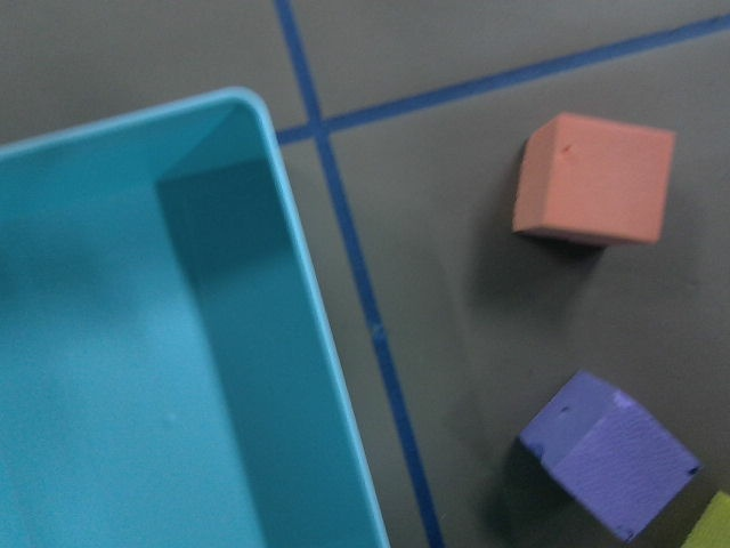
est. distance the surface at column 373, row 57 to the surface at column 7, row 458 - 349 mm
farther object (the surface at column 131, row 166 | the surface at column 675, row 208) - the surface at column 675, row 208
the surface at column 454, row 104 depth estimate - 339 mm
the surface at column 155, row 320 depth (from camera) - 340 mm
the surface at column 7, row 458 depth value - 341 mm
